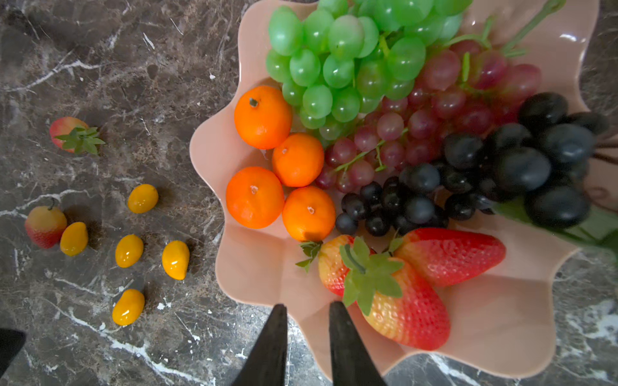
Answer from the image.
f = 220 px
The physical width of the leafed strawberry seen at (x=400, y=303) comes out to 39 millimetres.
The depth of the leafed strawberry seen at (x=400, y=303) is 118 millimetres.
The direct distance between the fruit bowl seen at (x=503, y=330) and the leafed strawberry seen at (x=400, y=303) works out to 58 millimetres.
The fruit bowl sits 118 millimetres from the camera.
